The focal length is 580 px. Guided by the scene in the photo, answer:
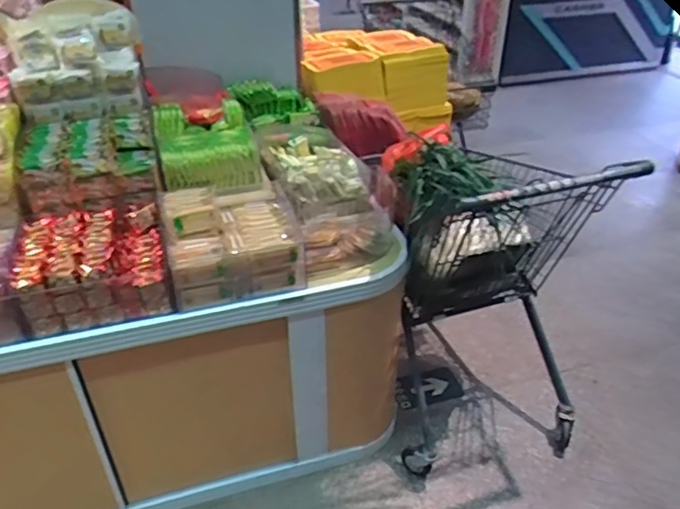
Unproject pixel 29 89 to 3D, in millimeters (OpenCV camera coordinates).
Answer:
(-769, -410, 1426)

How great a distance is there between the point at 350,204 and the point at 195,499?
93.4 cm

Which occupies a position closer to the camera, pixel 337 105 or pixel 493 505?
pixel 493 505

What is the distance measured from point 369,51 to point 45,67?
1.20m

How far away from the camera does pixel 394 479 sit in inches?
66.87

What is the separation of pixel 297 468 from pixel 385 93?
141.3cm

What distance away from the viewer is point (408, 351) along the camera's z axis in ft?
6.66

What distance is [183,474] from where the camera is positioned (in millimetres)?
1660

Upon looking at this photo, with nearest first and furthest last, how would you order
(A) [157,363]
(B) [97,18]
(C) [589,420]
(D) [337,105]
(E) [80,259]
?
(E) [80,259]
(A) [157,363]
(B) [97,18]
(C) [589,420]
(D) [337,105]

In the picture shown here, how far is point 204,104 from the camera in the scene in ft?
5.49

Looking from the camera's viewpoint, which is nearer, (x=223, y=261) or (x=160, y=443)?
(x=223, y=261)

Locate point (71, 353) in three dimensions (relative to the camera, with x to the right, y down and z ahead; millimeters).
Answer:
(-590, 217, 1263)

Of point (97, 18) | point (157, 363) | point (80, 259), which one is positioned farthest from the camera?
point (97, 18)

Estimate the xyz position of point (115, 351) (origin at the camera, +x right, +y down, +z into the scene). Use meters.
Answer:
(-0.514, 0.224, 1.319)

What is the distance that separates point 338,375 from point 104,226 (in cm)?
72.2

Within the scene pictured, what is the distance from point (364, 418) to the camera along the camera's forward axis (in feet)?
5.68

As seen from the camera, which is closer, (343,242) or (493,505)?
(343,242)

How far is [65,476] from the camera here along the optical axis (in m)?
1.49

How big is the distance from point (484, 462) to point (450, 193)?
0.93m

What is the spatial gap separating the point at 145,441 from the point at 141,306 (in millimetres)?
483

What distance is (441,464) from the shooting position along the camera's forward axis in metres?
1.72

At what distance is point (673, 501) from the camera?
1561 mm

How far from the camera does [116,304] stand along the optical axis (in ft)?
4.09
